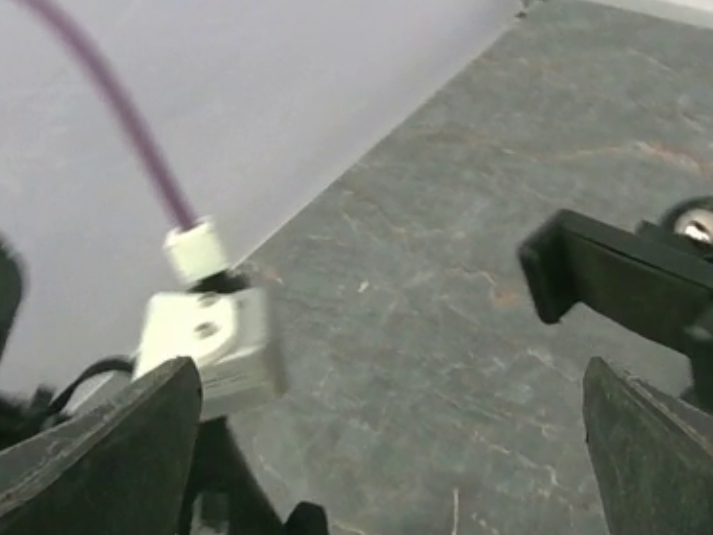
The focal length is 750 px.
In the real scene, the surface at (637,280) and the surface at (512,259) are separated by 30.0 centimetres, point to point.
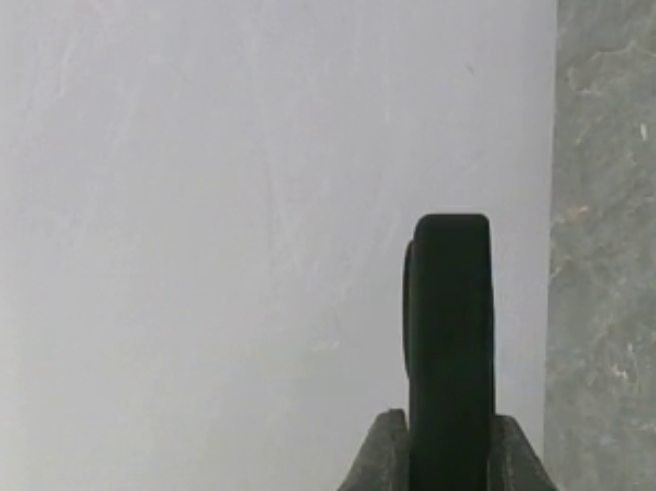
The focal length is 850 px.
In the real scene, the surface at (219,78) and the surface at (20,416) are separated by 29.9 centimetres, point to point.
